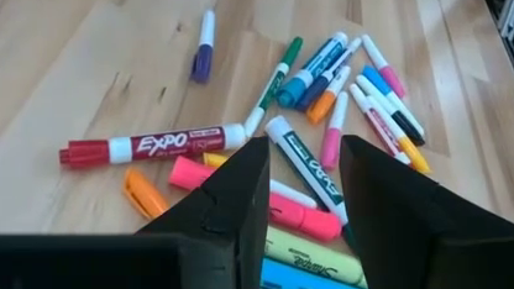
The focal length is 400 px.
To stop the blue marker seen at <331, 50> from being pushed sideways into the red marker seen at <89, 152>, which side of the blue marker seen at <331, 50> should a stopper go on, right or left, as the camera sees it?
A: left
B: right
A
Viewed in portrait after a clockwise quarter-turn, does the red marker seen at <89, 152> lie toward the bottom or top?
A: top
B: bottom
A
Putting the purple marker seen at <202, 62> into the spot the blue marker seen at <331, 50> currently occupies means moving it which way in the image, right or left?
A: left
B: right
B
